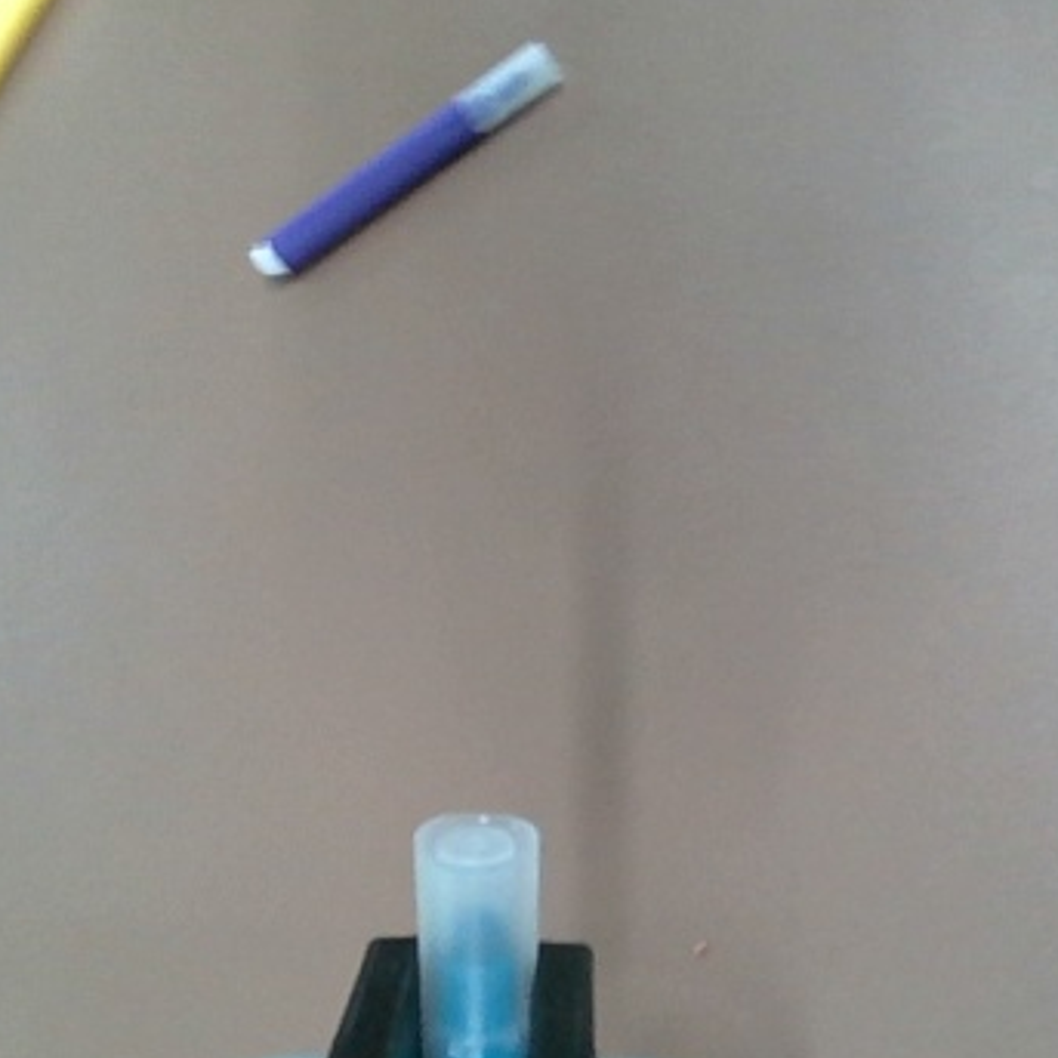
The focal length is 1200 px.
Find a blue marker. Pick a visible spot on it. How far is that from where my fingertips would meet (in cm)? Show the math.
Where the fingertips would meet: pixel (487, 1019), depth ~ 16.4 cm
Blue marker: pixel (507, 87), depth ~ 43.0 cm
Forward = object depth - fingertip depth = 43.0 - 16.4 = 26.6 cm
Right of the fingertips ~ -1.0 cm
Down from the fingertips ~ -24.0 cm
Distance = sqrt(forward**2 + right**2 + down**2) = sqrt(26.6**2 + (-1.0)**2 + (-24.0)**2) = 35.8 cm
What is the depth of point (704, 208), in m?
0.398
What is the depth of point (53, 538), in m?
0.475
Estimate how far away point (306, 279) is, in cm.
45.6
